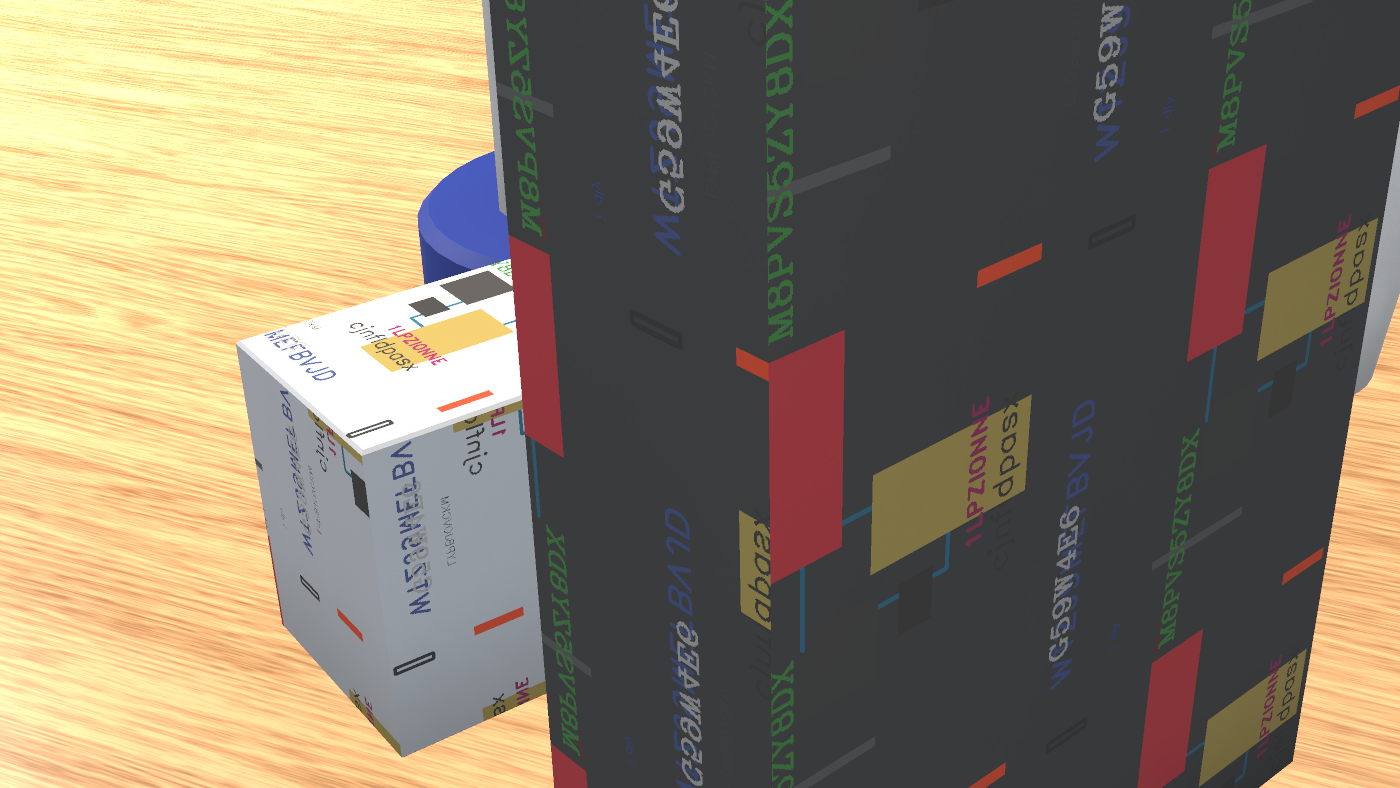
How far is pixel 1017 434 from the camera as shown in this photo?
0.286 metres

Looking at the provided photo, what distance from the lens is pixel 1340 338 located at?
34.8 cm

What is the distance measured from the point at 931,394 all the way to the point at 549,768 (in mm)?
180

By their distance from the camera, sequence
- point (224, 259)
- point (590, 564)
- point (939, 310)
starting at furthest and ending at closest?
point (224, 259) > point (590, 564) > point (939, 310)

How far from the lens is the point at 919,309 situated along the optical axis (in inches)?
10.15

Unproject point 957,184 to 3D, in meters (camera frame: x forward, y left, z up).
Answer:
(0.254, -0.036, 0.029)

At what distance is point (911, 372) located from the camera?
26.2 centimetres

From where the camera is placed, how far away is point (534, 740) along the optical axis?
1.375 ft

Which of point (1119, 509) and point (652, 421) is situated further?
point (1119, 509)

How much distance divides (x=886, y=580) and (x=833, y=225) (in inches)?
2.48

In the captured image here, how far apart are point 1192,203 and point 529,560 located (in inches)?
7.11

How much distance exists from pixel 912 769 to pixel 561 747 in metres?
0.064

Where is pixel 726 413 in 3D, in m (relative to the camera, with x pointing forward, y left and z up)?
(0.252, -0.004, -0.003)

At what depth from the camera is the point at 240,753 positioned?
418mm

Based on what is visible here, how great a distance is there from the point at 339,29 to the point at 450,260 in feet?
1.186

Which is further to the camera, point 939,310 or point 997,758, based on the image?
point 997,758

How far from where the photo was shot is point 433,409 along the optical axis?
0.390 meters

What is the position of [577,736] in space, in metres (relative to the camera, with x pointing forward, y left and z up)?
(0.318, 0.021, -0.060)

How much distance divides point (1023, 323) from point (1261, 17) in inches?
2.56

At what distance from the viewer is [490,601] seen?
1.350 feet

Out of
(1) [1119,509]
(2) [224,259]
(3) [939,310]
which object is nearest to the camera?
(3) [939,310]

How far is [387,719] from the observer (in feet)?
1.358
